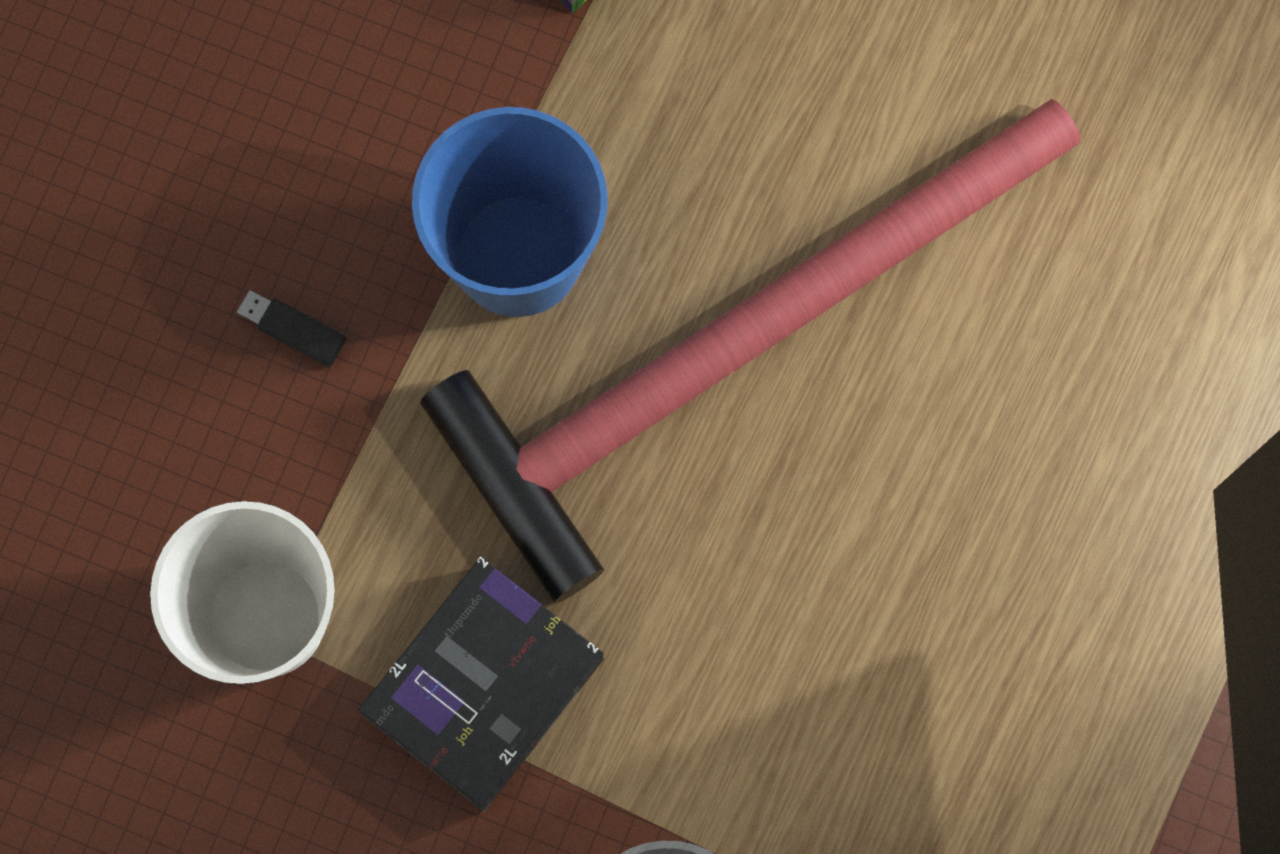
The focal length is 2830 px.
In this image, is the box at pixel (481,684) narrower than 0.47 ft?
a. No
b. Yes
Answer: b
